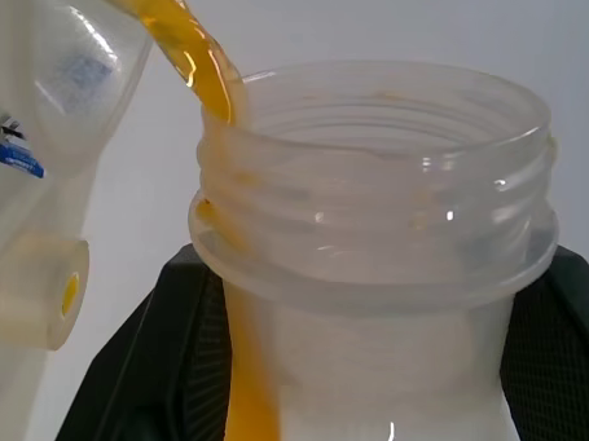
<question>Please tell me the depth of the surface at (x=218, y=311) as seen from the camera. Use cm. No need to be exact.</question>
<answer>It's 7 cm away.</answer>
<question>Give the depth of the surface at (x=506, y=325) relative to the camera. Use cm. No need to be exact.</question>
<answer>It's 8 cm away.</answer>
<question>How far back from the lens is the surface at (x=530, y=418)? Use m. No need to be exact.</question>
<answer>Estimated at 0.08 m.</answer>
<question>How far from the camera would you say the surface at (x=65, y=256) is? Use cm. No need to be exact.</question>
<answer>The camera is 47 cm from the surface at (x=65, y=256).</answer>
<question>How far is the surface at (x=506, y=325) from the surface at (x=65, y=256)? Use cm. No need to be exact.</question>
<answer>~46 cm</answer>
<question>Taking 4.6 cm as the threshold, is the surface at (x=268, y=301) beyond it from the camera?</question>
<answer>Yes</answer>
